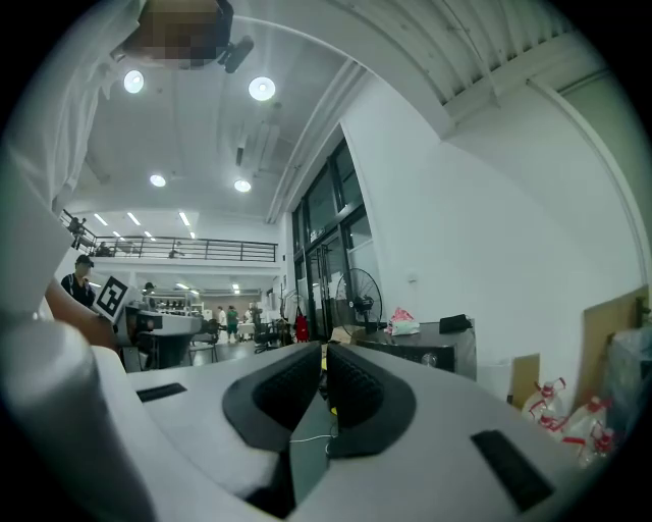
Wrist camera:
Q1. Find the distance between point (327, 150) and the camera.
A1. 3.28 meters

Q2. Depth reading at point (398, 203)?
A2. 1.54 meters

Q3. At what distance from the camera does point (419, 163) appear?
A3. 1.29 meters

Q4. From where the camera is, is point (406, 143) the more distant one compared to point (456, 327)?
A4. yes

Q5. How far does point (380, 213) lie from the point of view of this shot?
A5. 1.78 meters

Q6. How far away does point (415, 198) sit from the point where this was shot?
A6. 1.37 meters

